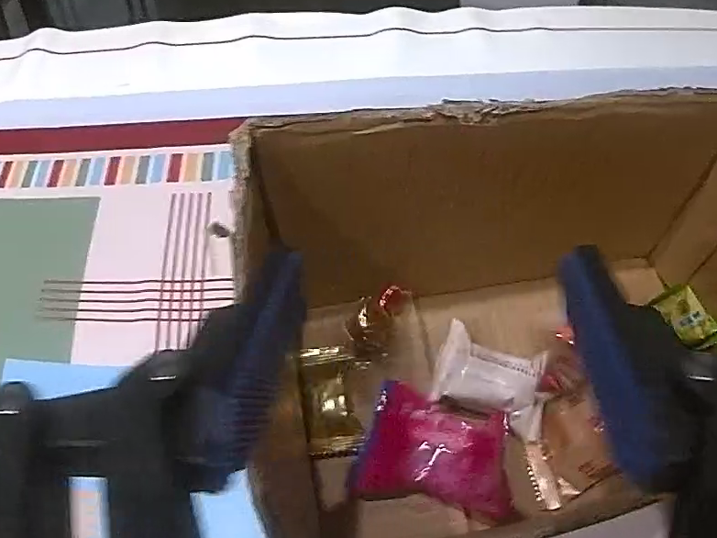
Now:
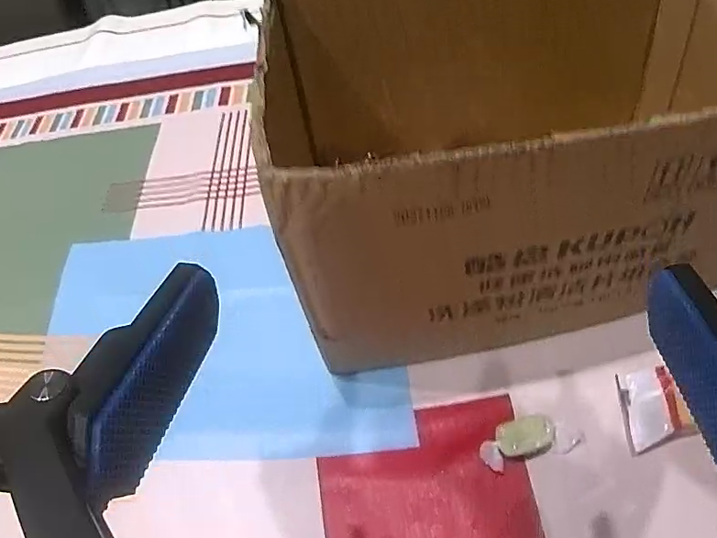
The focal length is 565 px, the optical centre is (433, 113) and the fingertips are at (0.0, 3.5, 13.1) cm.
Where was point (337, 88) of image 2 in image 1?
[322, 236]
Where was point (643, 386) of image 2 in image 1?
out of view
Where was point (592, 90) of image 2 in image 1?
[620, 231]
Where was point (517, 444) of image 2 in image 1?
out of view
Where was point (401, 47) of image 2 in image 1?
[408, 197]
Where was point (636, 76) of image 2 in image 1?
[668, 216]
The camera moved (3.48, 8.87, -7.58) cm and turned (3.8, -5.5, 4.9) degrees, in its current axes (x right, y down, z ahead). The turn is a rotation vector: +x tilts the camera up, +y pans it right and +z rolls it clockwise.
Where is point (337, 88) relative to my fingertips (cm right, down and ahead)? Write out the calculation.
Match in image 1: (322, 236)
Lens distortion: small
Without the rotation = (322, 236) rotated by (-3.8, 5.5, -4.9) degrees = (388, 281)
Parallax in y = 281 - 88 = 193 px
Pixels from centre = 281 - 113 = 168 px
Depth = (focal length * move down - pixels from centre * move ahead) / parallax = (565 * 8.87 - 168 * (-7.58)) / 193 = (5011.55 - (-1273.44)) / 193 = 6284.99 / 193 = 32.6 cm
Right of the camera = (x - centre x) * depth / focal length = (337 - 433) * 32.6 / 565 = -5.5 cm
Down from the camera = (y - centre y) * depth / focal length = (88 - 113) * 32.6 / 565 = -1.4 cm
Offset = (right, down, depth) - fingertips = (-5.5, -1.4, 32.6) - (0.0, 3.5, 13.1) = (-5.5, -4.9, 19.5) cm
Is that point where the fingertips would close? no
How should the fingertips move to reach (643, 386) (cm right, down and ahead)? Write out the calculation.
Match in image 1: out of view, so can't triangulate
Depth by eye ~ 24.1 cm
Right of the camera ~ 10.3 cm
Down from the camera ~ 13.4 cm
Offset = (right, down, depth) - fingertips = (10.3, 13.4, 24.1) - (0.0, 3.5, 13.1) = (10.3, 9.9, 11.0) cm
Is that point where the fingertips would close? no
